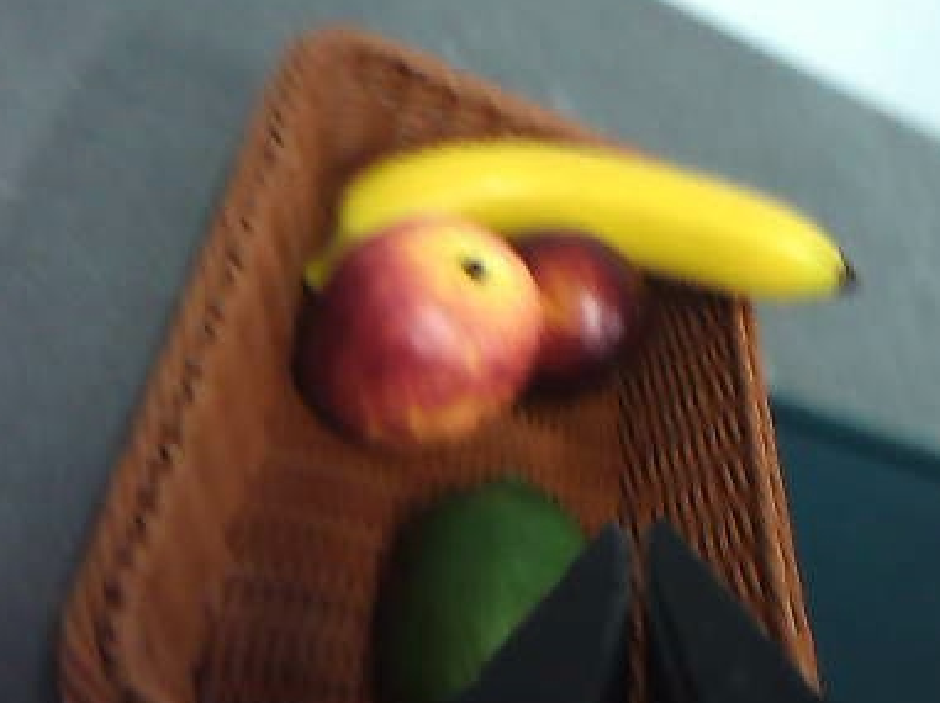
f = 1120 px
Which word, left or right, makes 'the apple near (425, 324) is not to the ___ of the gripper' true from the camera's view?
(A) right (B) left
A
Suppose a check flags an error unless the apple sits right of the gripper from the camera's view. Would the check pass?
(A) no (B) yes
A
